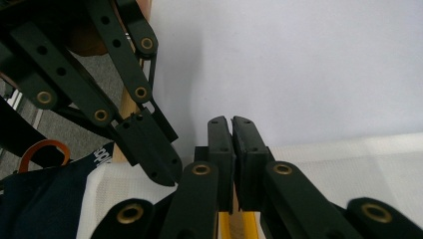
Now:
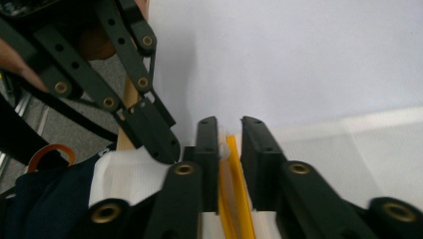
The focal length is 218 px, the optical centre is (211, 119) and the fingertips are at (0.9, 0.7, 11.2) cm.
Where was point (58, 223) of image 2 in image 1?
[48, 231]
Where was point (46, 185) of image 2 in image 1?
[37, 187]
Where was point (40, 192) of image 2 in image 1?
[30, 195]
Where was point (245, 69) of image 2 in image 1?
[257, 74]
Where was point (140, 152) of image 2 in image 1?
[137, 168]
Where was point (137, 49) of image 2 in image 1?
[135, 52]
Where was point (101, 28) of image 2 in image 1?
[93, 27]
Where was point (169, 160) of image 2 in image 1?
[168, 182]
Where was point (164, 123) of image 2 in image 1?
[164, 138]
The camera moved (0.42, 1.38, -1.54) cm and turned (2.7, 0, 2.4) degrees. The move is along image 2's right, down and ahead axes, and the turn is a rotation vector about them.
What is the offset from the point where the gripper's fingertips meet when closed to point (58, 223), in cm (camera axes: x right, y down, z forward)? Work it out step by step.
Match in image 1: (48, 231)
Lens distortion: small
Corrected for the turn = (48, 231) rotated by (-2.7, 0, -2.4) degrees = (49, 251)
Parallax in y = 251 - 223 = 28 px
Pixels from centre = 251 - 119 = 132 px
Depth = (focal length · move down - pixels from centre · move ahead) / parallax = (218 · 1.38 - 132 · (-1.54)) / 28 = (300.84 - (-203.28)) / 28 = 504.12 / 28 = 18.0 cm
Right of the camera ≈ -12.8 cm
Down from the camera ≈ 8.7 cm
From the fingertips = (right, down, depth) - fingertips = (-12.8, 8.7, 18.0) - (0.9, 0.7, 11.2) = (-13.7, 8.0, 6.8) cm
Between the fingers? no
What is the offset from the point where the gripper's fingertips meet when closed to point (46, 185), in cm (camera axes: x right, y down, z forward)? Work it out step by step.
Match in image 1: (37, 187)
Lens distortion: small
Corrected for the turn = (37, 187) rotated by (-2.7, 0, -2.4) degrees = (37, 206)
Parallax in y = 206 - 185 = 21 px
Pixels from centre = 206 - 119 = 87 px
Depth = (focal length · move down - pixels from centre · move ahead) / parallax = (218 · 1.38 - 87 · (-1.54)) / 21 = (300.84 - (-133.98)) / 21 = 434.82 / 21 = 20.7 cm
Right of the camera ≈ -15.9 cm
Down from the camera ≈ 6.4 cm
From the fingertips = (right, down, depth) - fingertips = (-15.9, 6.4, 20.7) - (0.9, 0.7, 11.2) = (-16.8, 5.7, 9.5) cm
Between the fingers? no
